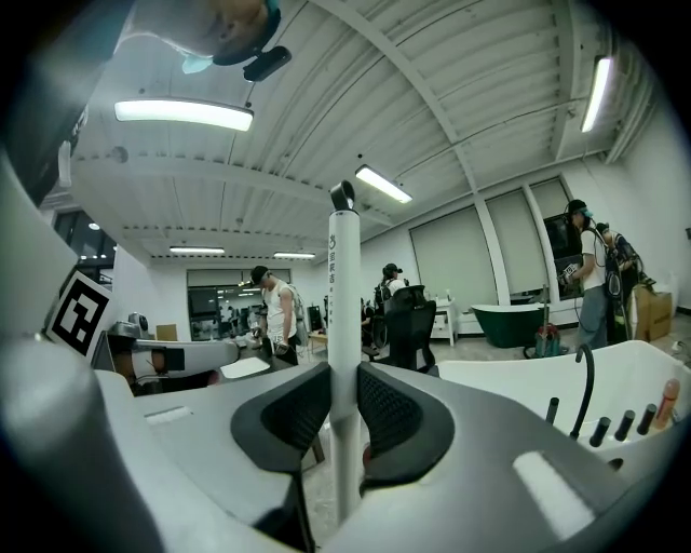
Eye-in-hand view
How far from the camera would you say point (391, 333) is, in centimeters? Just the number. 113
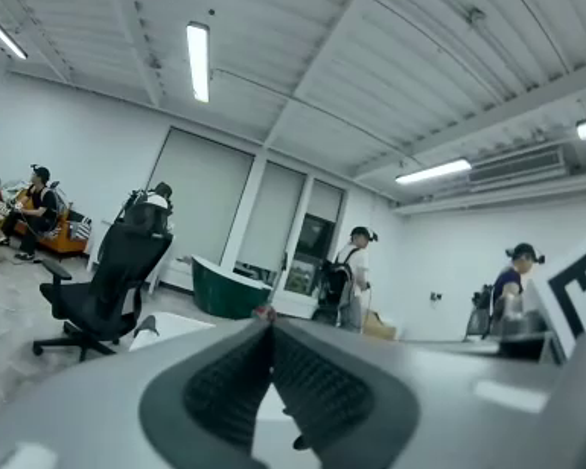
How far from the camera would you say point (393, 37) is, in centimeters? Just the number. 133
